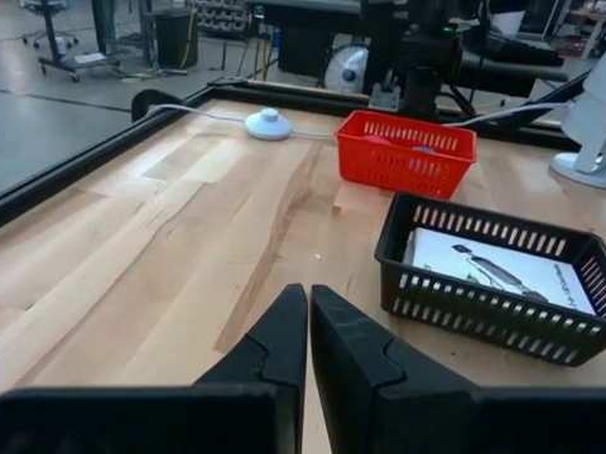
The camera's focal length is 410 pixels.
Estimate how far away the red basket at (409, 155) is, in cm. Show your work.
Physical size ≈ 14.4 cm
Opposite edges: (338, 142), (469, 167)
Size in the image = √((469 − 338)² + (167 − 142)²) = 133 px
Depth = focal length × physical size / size in the image = 410 × 14.4 / 133 = 44.4 cm
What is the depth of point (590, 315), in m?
0.258
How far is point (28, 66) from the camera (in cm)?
329.1
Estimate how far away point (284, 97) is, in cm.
72.5
